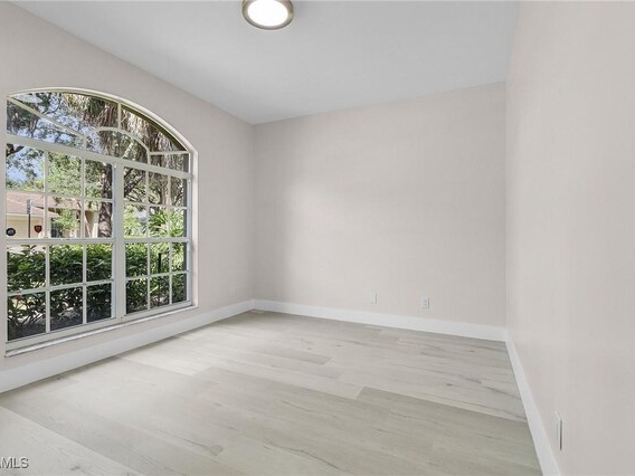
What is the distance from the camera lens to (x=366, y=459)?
1.51m

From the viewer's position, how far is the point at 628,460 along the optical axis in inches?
27.7

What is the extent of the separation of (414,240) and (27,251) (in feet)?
11.7

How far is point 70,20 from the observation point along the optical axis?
2277 millimetres

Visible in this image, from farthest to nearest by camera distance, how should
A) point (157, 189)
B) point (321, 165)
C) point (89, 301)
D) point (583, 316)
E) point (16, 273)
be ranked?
point (321, 165) → point (157, 189) → point (89, 301) → point (16, 273) → point (583, 316)

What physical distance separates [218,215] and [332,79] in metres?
2.07

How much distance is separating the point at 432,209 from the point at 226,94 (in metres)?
2.66

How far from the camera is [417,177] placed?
3.58 metres

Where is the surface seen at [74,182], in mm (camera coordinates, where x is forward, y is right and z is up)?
(2589, -2076, 472)

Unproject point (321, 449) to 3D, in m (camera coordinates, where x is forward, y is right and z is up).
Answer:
(1.57, 0.02, -1.07)

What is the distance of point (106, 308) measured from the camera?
2.84m

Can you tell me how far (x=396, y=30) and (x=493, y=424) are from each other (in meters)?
2.77

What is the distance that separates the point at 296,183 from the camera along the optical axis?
168 inches

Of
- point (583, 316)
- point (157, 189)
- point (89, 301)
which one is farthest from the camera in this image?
point (157, 189)

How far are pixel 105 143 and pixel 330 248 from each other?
2.65 metres

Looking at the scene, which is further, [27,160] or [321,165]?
[321,165]

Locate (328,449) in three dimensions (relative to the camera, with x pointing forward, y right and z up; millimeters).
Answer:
(1575, 52, -1071)

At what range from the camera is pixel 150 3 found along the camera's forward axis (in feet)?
6.94

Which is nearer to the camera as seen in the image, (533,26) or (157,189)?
(533,26)

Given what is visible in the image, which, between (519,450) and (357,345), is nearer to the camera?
(519,450)

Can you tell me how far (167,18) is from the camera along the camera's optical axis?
2.26 meters

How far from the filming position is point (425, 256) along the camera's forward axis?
3.54 meters

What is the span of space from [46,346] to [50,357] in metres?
0.09
